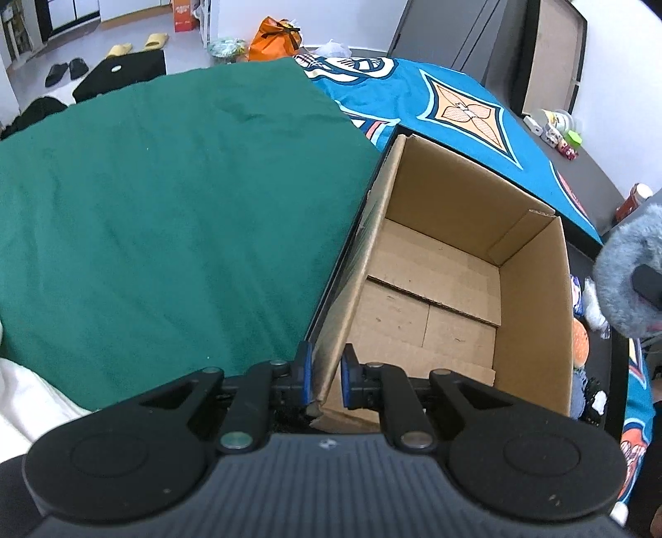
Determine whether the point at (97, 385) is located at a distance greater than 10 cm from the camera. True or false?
true

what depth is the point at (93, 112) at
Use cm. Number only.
29.1

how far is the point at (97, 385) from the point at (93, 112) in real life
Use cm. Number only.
36.7

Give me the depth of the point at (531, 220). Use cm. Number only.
21.4

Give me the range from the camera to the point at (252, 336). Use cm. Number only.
21.9

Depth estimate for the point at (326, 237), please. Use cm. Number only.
27.2

